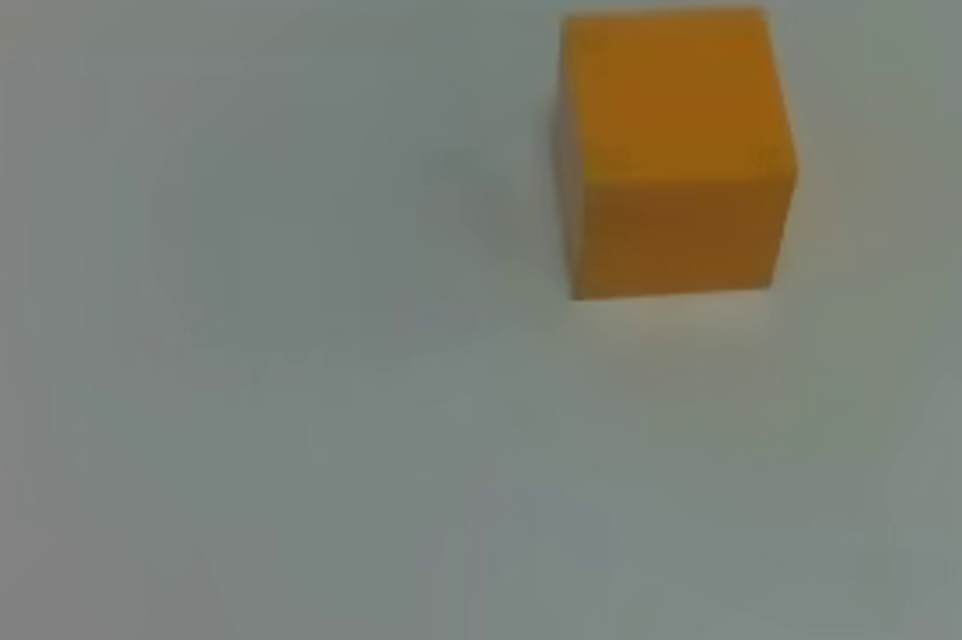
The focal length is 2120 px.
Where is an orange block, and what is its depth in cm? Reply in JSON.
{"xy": [676, 148], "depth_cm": 38.5}
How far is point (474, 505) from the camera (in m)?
0.39
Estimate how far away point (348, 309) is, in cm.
40.9
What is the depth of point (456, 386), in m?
0.40
